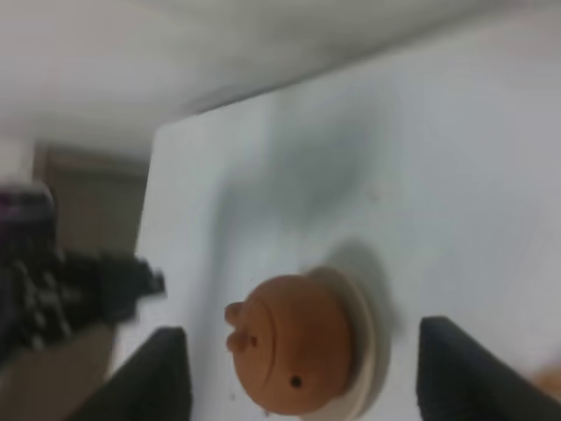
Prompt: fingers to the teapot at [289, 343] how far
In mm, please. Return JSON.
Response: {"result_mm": 221}

